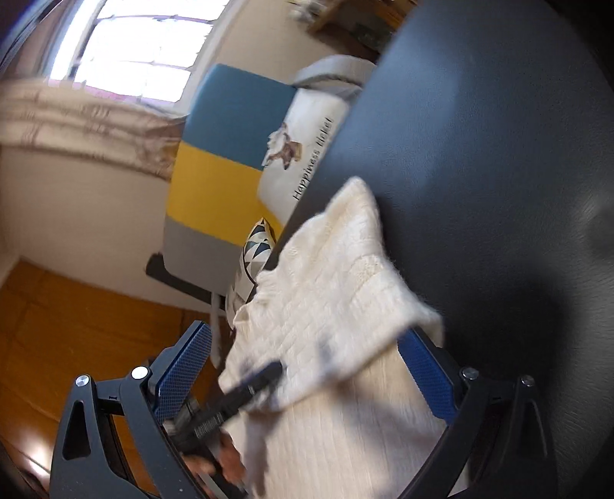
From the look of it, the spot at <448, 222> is 5.0 inches from the camera.
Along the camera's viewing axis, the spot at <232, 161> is 34.7 inches out.
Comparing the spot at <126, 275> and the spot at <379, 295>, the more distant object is the spot at <126, 275>.
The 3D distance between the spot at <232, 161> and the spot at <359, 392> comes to 37.0 inches.
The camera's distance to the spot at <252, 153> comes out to 34.1 inches.
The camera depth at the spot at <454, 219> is 4.9 inches.
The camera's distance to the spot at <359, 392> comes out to 5.5 inches.
